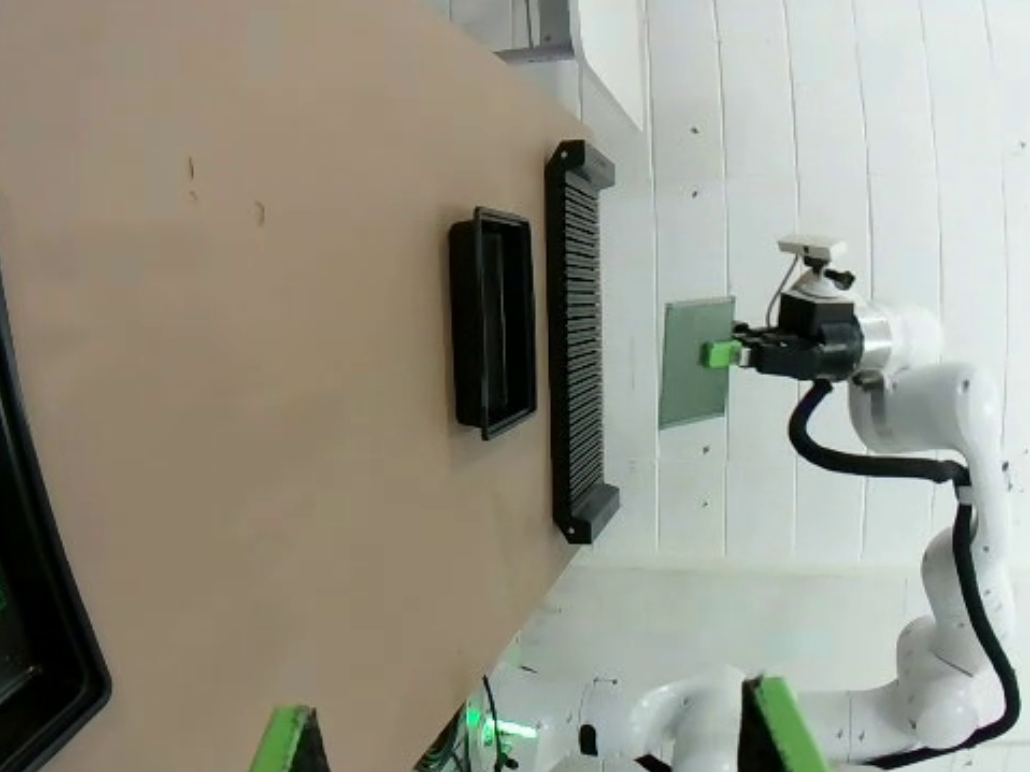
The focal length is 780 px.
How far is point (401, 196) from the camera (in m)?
0.517
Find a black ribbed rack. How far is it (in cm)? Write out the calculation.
Pixel: (579, 168)
Edge pixels: (579, 140), (584, 542)
Size in pixels = √((584 - 579)² + (542 - 140)²) = 402 px
Physical size ≈ 47.2 cm
Depth = focal length × physical size / size in pixels = 780 × 47.2 / 402 = 91.6 cm
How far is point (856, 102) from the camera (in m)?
1.796
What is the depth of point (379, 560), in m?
0.514
